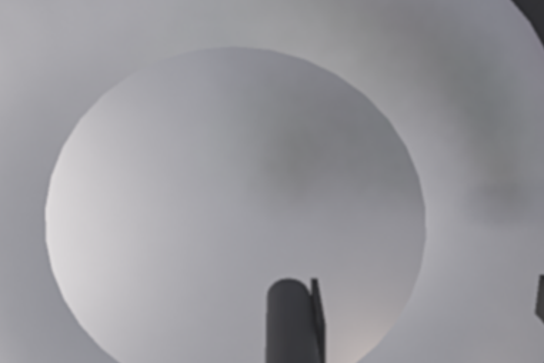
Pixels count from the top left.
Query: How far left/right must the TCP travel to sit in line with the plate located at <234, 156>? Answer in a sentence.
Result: With respect to the gripper tips, the lateral displacement of the plate is 59 mm to the left.
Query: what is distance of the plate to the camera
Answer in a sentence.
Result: The plate sits 178 mm from the camera.
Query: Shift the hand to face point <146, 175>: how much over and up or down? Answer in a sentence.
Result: Aiming the tool tip at point <146, 175> without moving forward requires 92 mm to the left and 22 mm up.
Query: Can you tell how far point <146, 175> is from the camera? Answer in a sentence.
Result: The picture puts point <146, 175> at a depth of 179 mm.
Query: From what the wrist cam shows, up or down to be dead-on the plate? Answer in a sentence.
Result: To line up on the plate, the camera view shows the gripper should go up.
